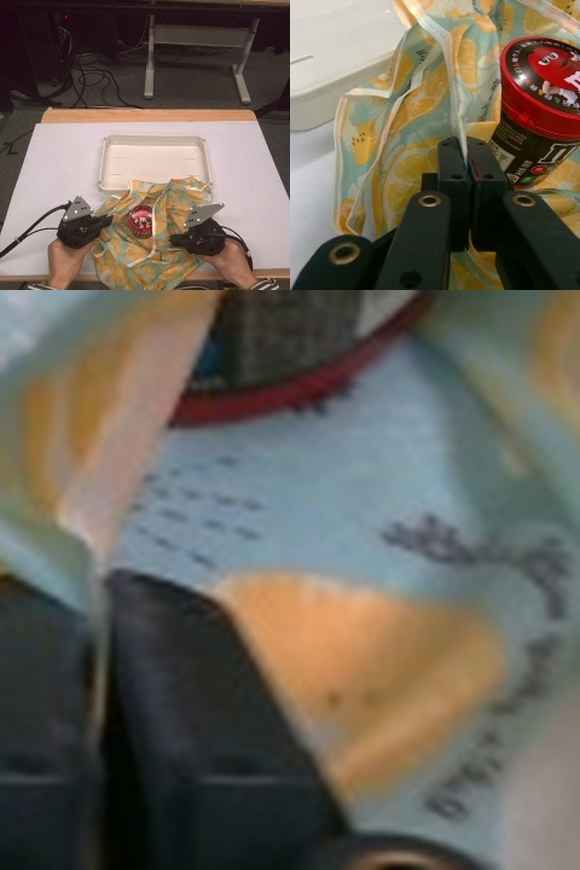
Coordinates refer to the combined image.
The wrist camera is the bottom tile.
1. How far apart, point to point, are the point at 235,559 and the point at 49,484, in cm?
5.5cm
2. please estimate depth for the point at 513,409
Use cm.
15.7cm
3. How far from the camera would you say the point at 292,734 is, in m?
0.085m
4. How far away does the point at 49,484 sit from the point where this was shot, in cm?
9.8cm
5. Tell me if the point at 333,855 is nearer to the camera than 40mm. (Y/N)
N
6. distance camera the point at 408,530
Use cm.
15.4cm
